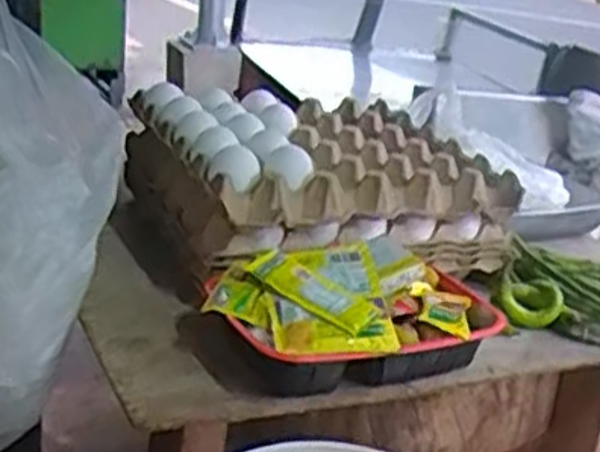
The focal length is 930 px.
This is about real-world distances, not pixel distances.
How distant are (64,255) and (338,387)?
0.701 ft

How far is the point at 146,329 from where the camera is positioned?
2.324 feet

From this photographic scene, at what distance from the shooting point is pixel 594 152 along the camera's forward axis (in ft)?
4.15

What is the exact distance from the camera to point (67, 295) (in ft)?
2.14

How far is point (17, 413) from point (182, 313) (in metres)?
0.15

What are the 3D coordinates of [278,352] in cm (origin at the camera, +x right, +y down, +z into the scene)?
(-1.5, 8.7, 63.4)

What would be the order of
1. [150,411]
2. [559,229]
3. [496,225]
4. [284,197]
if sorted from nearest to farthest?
[150,411]
[284,197]
[496,225]
[559,229]

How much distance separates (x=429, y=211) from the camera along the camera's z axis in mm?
810

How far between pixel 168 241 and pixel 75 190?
0.16 m

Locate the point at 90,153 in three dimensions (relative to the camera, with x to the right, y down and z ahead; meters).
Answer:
(-0.157, -0.054, 0.698)

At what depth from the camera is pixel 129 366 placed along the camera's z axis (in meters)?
0.66

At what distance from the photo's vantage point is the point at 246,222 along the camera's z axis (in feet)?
2.41

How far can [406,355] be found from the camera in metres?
0.67

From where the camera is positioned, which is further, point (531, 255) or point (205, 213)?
point (531, 255)

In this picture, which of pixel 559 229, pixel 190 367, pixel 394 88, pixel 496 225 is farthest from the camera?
pixel 394 88

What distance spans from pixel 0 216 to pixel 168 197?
9.02 inches

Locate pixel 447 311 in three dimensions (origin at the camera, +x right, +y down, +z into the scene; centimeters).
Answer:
(11.1, 6.4, 69.3)

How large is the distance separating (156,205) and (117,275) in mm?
112

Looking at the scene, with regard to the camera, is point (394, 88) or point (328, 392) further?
point (394, 88)

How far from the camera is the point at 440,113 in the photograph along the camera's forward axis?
1.17 meters

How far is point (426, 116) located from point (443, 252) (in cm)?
38.9

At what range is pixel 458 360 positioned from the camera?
70.5 centimetres

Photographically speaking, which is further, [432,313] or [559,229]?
[559,229]
